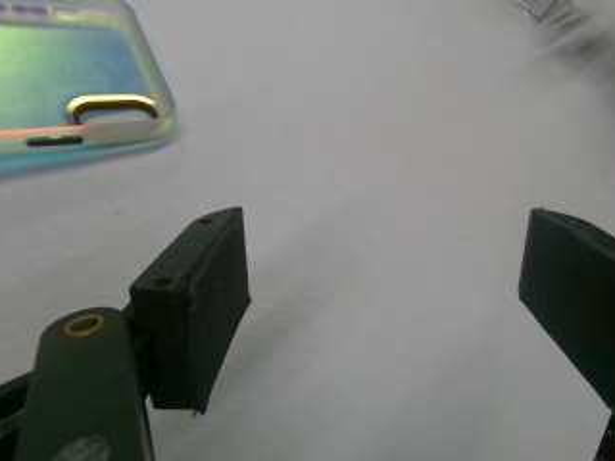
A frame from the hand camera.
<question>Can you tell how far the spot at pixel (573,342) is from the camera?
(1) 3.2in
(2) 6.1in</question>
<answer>(1)</answer>
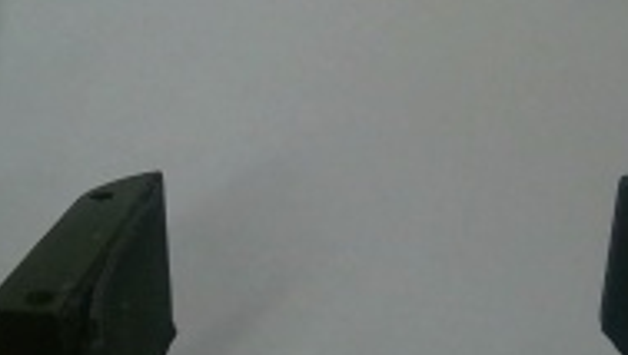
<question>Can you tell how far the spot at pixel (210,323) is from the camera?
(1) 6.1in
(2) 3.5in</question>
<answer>(1)</answer>
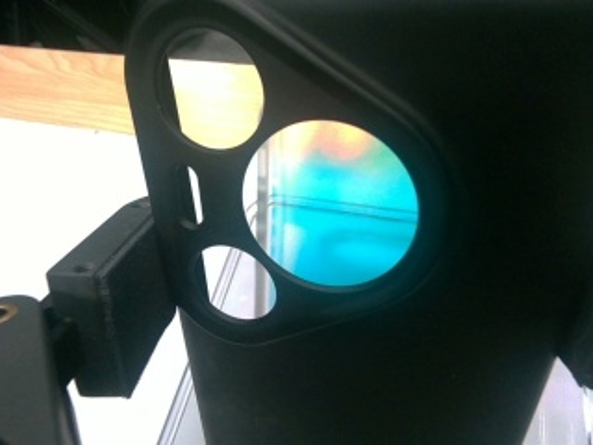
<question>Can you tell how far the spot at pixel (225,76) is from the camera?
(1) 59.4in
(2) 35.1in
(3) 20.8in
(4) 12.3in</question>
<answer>(4)</answer>
